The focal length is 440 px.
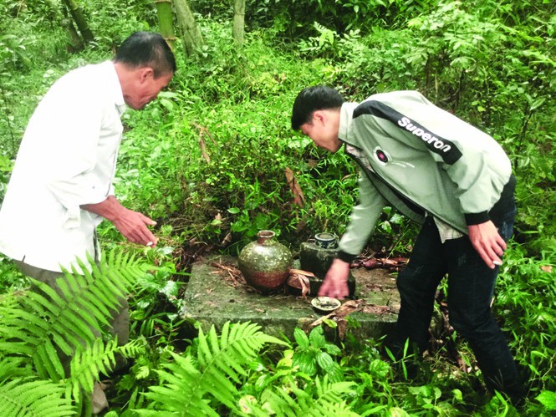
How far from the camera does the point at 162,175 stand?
15.1ft

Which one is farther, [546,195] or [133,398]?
[546,195]

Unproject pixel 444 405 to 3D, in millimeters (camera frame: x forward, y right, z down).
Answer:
(2594, 977, 1159)

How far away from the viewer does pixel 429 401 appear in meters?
2.56

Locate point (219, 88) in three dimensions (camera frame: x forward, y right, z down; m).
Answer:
(5.77, -0.76, -1.56)

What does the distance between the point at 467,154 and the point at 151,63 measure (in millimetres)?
1656

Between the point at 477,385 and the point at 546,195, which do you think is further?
the point at 546,195

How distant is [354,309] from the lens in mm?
3225

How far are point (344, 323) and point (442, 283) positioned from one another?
3.36 feet

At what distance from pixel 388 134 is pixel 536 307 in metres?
1.77

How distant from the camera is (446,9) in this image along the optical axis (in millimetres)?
3512

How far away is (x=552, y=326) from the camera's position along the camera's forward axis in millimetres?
2934

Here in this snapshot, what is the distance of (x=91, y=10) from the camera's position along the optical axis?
880cm

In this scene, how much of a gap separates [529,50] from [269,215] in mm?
2497

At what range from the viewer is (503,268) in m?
3.42

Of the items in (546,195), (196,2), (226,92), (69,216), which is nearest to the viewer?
(69,216)

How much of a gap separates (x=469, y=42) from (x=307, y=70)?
114 inches

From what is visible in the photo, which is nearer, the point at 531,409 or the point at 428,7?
the point at 531,409

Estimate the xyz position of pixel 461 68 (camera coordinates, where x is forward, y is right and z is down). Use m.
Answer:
(3.79, 1.58, -1.20)

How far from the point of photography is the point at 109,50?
7.77 m

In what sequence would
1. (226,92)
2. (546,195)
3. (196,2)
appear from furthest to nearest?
(196,2) → (226,92) → (546,195)

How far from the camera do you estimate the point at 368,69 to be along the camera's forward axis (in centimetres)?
501

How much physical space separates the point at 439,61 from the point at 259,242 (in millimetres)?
2312
